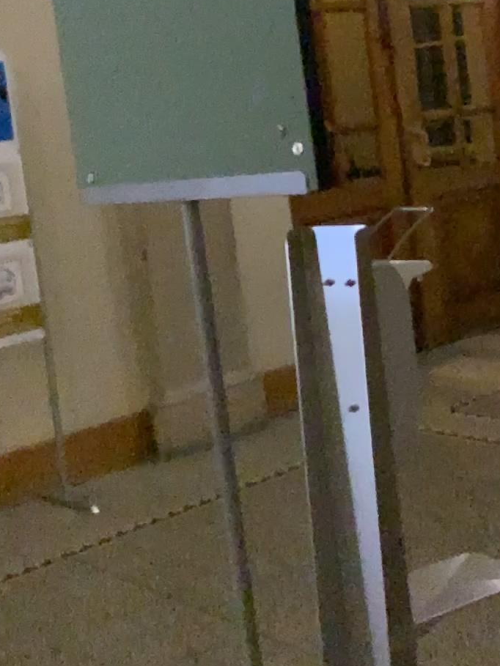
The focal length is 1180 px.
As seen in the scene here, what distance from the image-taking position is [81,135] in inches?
60.6

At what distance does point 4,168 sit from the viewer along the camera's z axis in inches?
191

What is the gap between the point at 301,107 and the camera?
118 cm

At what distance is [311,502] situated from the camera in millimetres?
1668

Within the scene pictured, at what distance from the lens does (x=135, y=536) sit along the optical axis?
14.8ft

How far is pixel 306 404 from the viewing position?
64.9 inches

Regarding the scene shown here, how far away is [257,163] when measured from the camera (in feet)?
4.07
